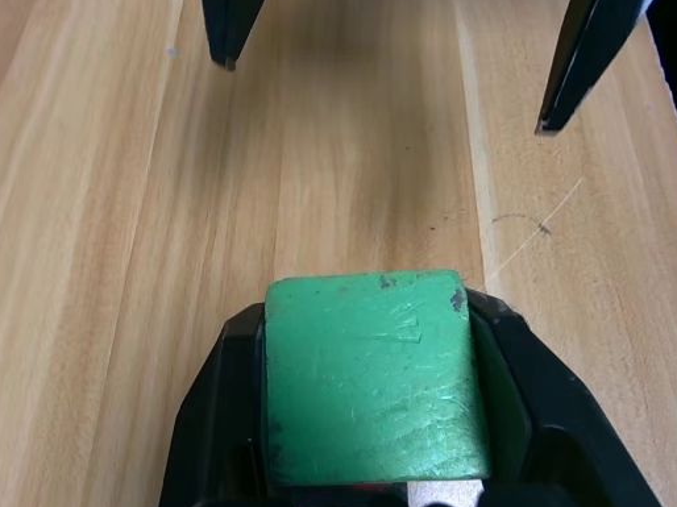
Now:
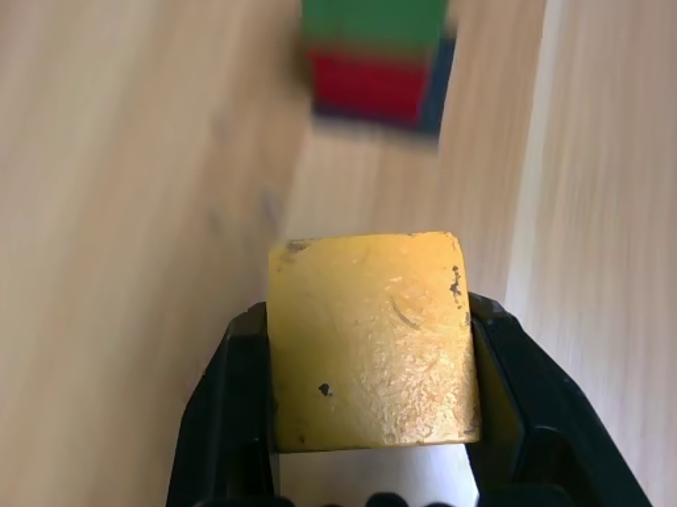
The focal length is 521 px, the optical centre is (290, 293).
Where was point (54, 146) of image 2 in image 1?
out of view
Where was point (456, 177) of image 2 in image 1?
out of view
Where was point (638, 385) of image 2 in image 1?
out of view
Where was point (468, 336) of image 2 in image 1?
moved
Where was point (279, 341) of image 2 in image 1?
moved
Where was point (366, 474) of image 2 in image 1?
out of view
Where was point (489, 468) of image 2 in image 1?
on the gripper
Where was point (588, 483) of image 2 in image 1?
on the gripper
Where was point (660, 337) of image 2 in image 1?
out of view
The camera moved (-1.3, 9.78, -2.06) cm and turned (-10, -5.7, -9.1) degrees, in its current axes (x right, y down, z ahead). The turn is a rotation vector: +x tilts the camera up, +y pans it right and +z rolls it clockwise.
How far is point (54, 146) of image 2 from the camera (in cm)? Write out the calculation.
Same point in image 1: out of view, so can't triangulate
Depth ≈ 20.7 cm
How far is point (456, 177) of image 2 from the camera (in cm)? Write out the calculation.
Same point in image 1: out of view, so can't triangulate
Depth ≈ 19.4 cm
